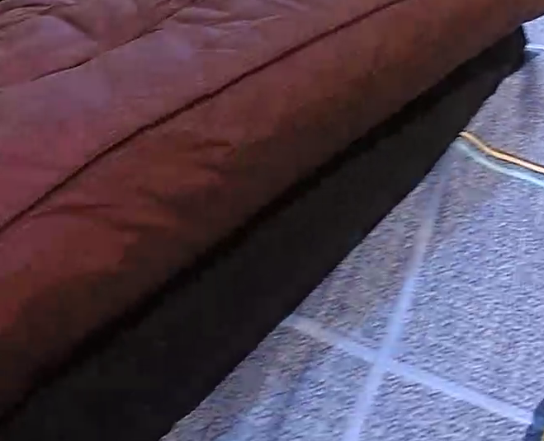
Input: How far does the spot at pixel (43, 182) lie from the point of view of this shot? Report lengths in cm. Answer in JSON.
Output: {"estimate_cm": 15.5}
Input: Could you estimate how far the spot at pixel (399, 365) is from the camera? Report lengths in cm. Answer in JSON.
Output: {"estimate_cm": 21.8}
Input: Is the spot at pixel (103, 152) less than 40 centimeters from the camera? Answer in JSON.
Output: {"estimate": true}
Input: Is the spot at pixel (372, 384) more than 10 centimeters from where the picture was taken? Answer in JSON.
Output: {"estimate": true}
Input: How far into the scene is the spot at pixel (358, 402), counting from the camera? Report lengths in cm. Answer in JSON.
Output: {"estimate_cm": 20.8}
